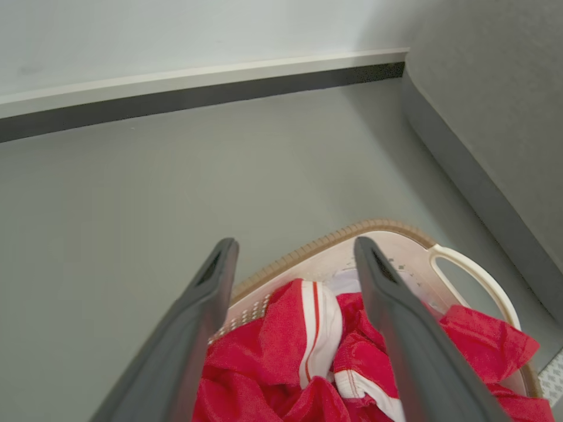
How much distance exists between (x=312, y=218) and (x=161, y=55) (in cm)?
32.6

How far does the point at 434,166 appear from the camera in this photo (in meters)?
0.553

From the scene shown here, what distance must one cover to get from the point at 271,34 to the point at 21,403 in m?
0.578

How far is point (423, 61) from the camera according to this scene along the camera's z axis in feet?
1.431

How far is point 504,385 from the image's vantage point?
0.758 feet

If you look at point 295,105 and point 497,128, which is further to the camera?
point 295,105

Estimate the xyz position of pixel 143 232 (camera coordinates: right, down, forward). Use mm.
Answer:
(-183, 29, 383)

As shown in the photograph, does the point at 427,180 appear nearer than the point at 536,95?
No

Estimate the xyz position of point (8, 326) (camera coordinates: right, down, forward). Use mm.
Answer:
(-299, 127, 299)

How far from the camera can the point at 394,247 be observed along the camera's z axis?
0.292 meters

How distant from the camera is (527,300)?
439 millimetres

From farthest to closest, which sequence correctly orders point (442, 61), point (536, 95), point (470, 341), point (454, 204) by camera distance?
point (454, 204) > point (442, 61) > point (536, 95) > point (470, 341)

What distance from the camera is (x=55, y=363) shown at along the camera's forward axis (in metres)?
0.292

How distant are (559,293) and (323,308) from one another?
36.1cm

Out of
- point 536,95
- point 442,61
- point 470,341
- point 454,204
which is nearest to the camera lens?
point 470,341

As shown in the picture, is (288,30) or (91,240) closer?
(91,240)

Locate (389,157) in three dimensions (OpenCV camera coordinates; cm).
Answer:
(20.6, -10.3, 54.5)

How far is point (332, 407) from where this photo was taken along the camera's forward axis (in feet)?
0.698

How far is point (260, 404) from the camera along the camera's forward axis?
0.203 metres

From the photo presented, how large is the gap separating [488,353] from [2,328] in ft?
1.576

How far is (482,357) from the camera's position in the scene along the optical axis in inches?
8.65

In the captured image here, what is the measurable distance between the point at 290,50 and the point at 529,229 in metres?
0.466

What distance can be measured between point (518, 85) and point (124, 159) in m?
0.534
